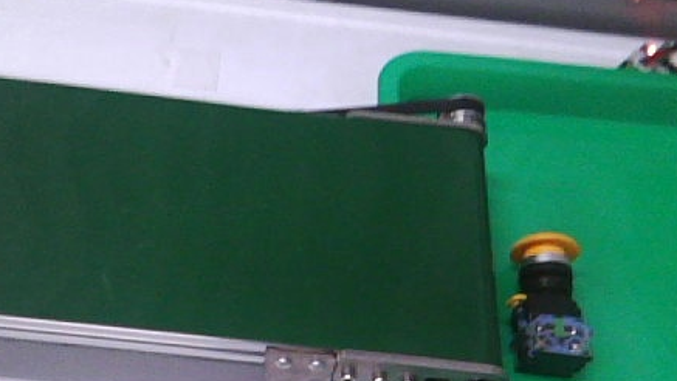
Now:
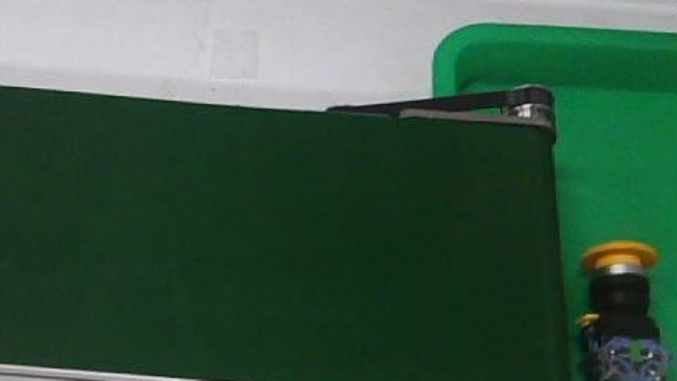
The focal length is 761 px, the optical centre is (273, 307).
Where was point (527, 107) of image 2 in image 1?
[460, 113]
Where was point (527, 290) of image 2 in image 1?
[461, 261]
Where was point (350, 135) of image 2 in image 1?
[303, 127]
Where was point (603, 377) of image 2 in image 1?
[531, 349]
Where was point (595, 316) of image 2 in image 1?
[523, 297]
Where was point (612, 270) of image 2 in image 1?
[538, 258]
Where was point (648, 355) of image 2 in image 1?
[571, 331]
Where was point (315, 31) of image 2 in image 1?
[272, 54]
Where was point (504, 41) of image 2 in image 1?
[441, 64]
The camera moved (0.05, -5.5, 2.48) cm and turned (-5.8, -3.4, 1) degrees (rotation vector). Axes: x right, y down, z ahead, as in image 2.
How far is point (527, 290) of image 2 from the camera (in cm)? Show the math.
In image 1: (461, 261)
Lens distortion: small
With the camera's turn undone = (461, 261) rotated by (5.8, 3.4, -1) degrees = (511, 178)
Parallax in y = 178 - 290 = -112 px
Pixels from centre = 178 - 307 = -129 px
Depth = (focal length × move down - pixels from centre × move ahead) / parallax = (761 × (-5.5) - (-129) × 2.48) / (-112) = (-4185.5 - (-319.92)) / (-112) = -3865.58 / (-112) = 34.5 cm
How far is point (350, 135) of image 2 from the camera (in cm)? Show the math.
In image 1: (303, 127)
Lens distortion: small
With the camera's turn undone = (303, 127) rotated by (5.8, 3.4, -1) degrees = (346, 42)
Parallax in y = 42 - 135 = -93 px
Pixels from centre = 42 - 307 = -265 px
Depth = (focal length × move down - pixels from centre × move ahead) / parallax = (761 × (-5.5) - (-265) × 2.48) / (-93) = (-4185.5 - (-657.2)) / (-93) = -3528.3 / (-93) = 37.9 cm
